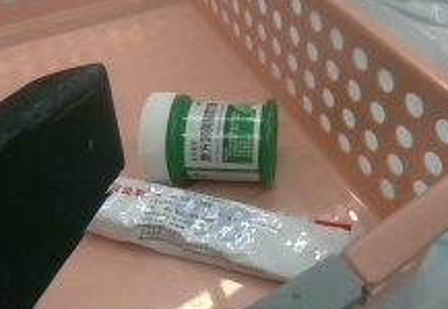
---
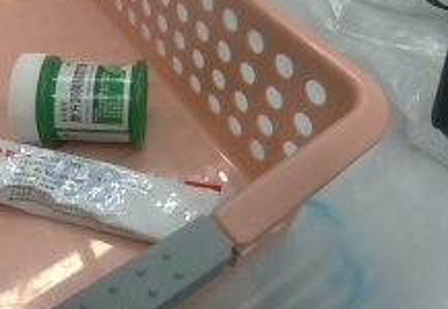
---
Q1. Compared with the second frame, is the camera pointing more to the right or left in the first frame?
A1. left

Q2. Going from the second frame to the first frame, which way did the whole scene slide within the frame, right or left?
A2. right

